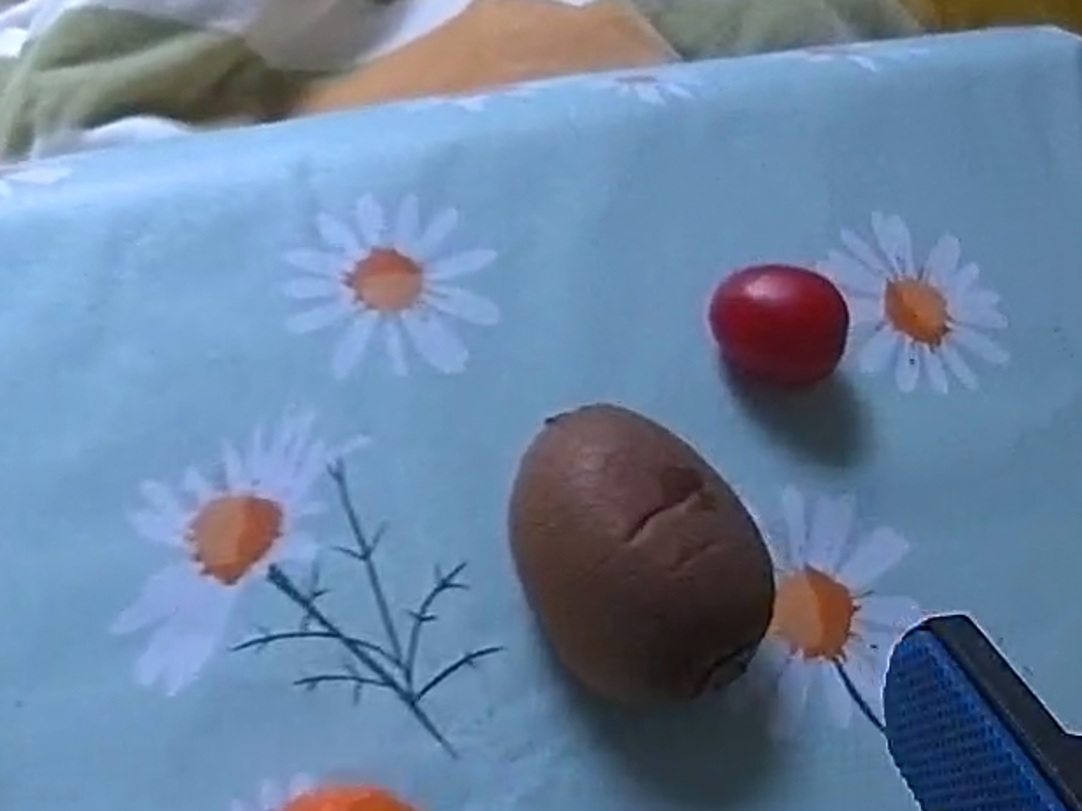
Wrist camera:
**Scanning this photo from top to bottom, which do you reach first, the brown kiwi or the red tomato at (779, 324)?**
the red tomato

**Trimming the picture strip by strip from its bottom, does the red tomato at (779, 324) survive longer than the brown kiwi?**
yes

